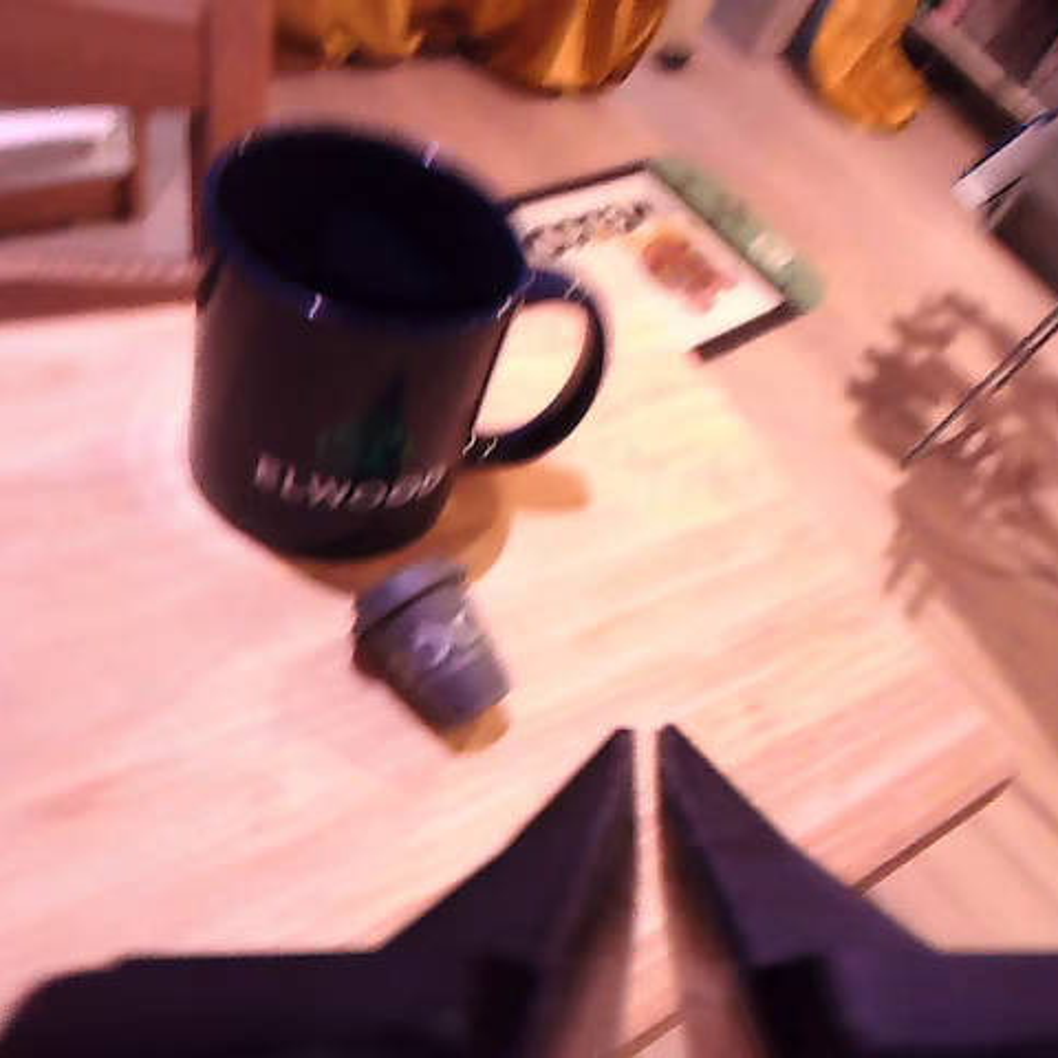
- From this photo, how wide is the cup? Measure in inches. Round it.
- 5 inches
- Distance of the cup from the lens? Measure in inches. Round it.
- 9 inches
